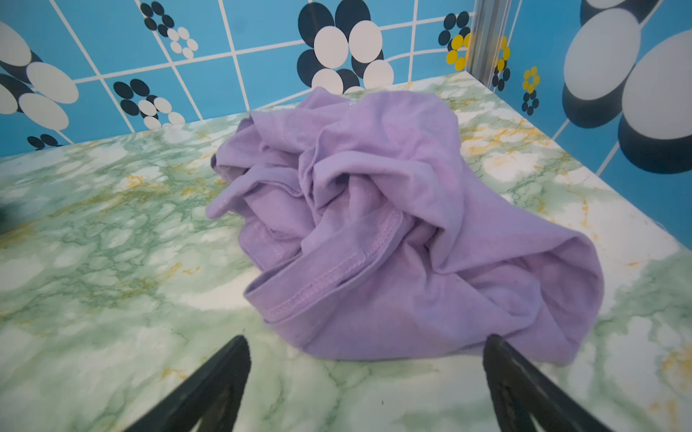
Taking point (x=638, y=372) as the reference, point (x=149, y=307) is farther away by two inches.
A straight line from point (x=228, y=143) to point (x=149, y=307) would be six inches long.
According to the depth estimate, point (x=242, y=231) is eight inches from the camera.
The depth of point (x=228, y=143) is nine inches.
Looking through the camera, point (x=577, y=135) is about eleven inches away.
